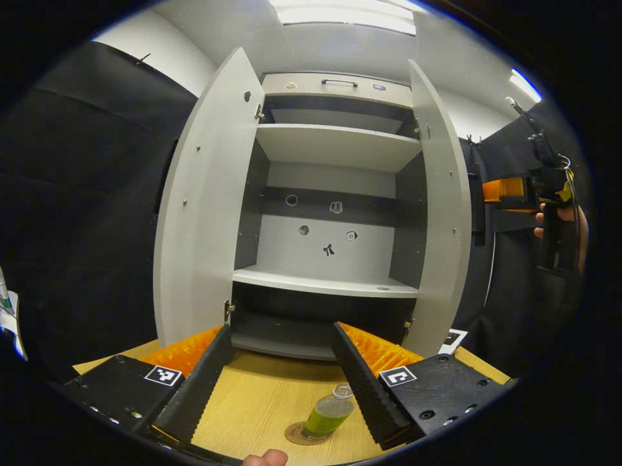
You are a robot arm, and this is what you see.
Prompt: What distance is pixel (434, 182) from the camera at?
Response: The camera is 411mm from pixel (434, 182).

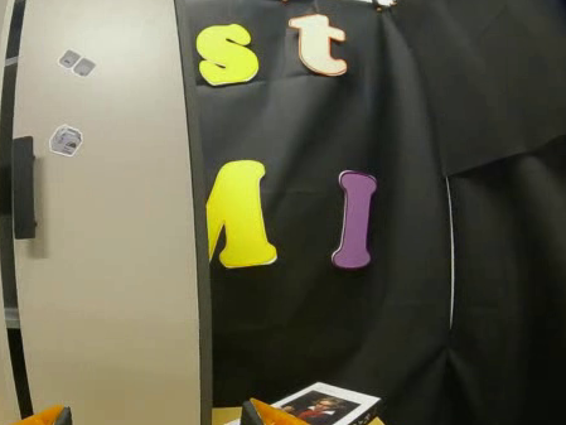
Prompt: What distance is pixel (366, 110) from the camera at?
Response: The camera is 1203mm from pixel (366, 110).

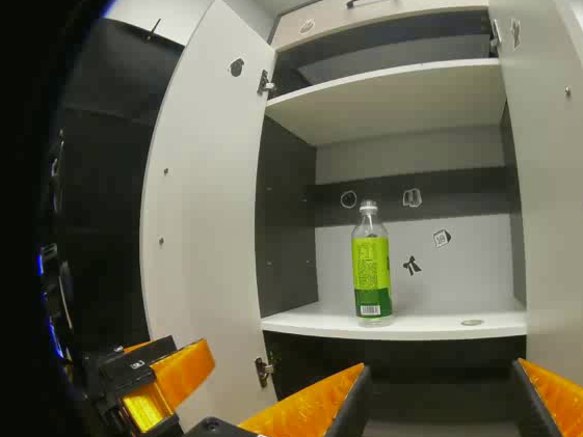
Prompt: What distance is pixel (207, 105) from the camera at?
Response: The camera is 490mm from pixel (207, 105).

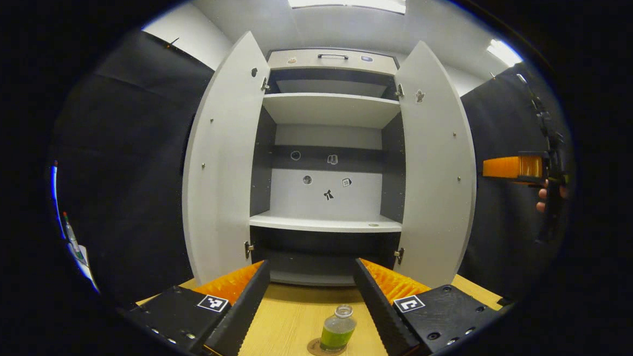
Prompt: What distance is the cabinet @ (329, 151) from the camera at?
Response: The camera is 719mm from the cabinet @ (329, 151).

